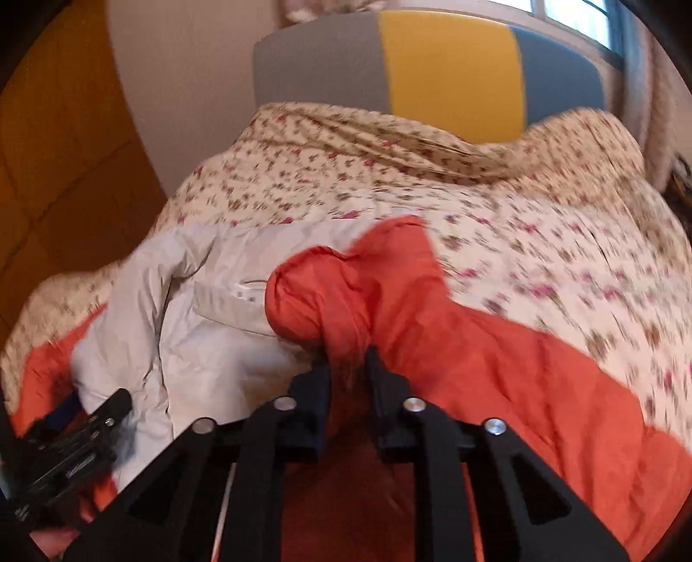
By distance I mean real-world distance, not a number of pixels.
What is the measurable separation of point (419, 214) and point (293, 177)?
367mm

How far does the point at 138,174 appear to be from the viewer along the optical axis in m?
1.050

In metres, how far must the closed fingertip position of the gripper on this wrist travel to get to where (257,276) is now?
0.104

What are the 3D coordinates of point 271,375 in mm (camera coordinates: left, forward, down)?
(44, 147, 51)

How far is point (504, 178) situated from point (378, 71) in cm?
42.8

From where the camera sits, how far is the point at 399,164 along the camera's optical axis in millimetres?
609

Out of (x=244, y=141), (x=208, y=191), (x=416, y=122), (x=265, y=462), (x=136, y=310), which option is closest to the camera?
(x=265, y=462)

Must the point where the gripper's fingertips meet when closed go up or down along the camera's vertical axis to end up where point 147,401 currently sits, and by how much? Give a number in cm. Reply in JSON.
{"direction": "down", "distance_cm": 3.6}

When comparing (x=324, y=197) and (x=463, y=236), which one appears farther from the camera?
(x=324, y=197)

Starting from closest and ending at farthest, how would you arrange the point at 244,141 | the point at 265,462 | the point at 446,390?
the point at 265,462, the point at 446,390, the point at 244,141

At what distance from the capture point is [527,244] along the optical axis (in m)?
0.299

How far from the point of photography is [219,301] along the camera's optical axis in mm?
180

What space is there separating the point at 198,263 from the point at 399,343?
0.581 ft

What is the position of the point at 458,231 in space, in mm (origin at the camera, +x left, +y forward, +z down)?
(-142, 311, -72)

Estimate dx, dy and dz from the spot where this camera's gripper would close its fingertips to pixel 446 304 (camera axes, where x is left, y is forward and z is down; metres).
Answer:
(-0.051, 0.004, -0.028)

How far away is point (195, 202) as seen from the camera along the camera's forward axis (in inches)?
16.07

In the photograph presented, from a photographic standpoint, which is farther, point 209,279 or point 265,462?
point 209,279

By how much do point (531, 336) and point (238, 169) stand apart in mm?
583

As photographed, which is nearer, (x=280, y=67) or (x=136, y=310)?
(x=136, y=310)

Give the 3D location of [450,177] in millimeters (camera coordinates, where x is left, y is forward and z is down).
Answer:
(-264, 595, -283)

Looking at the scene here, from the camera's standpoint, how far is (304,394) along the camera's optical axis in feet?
0.272

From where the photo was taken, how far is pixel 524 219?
34.2cm

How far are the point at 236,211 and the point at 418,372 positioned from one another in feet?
1.354

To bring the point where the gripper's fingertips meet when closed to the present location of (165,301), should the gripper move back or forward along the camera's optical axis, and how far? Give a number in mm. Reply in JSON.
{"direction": "forward", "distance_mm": 50}

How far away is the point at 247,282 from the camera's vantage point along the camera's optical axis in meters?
0.191

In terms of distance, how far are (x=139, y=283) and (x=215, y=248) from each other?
0.076 meters

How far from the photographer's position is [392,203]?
37.3 cm
